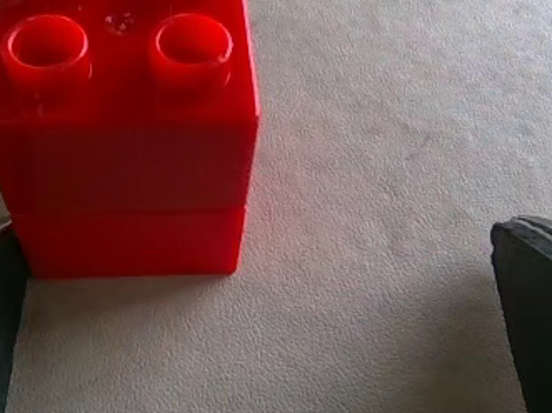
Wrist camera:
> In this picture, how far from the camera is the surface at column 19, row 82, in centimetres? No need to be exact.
7
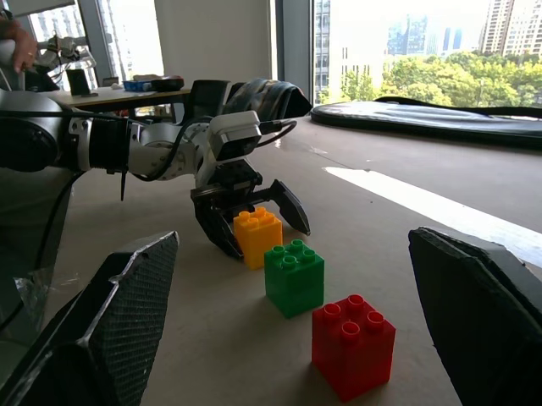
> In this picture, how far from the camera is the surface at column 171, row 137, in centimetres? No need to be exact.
38
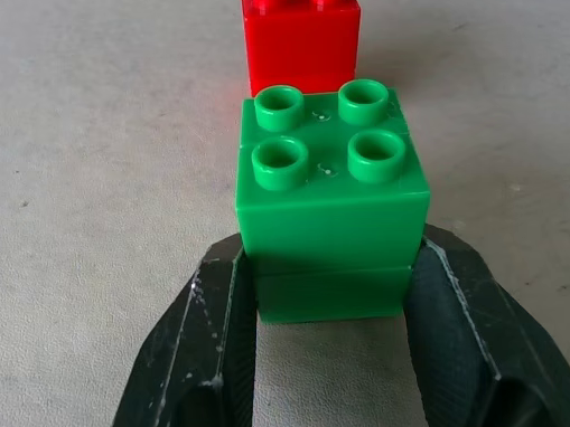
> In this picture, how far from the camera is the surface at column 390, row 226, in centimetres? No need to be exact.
8
